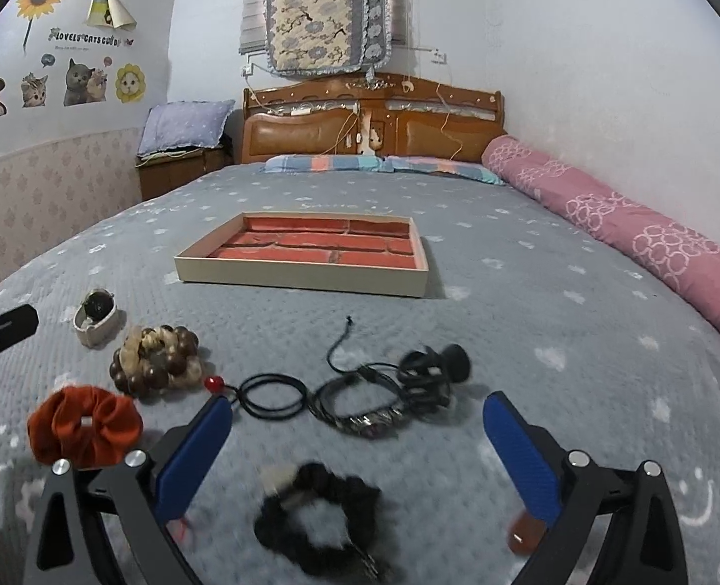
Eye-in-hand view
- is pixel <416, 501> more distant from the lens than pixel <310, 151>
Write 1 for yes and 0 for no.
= 0
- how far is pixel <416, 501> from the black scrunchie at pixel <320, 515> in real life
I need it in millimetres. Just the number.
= 55
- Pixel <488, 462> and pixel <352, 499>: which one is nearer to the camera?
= pixel <352, 499>
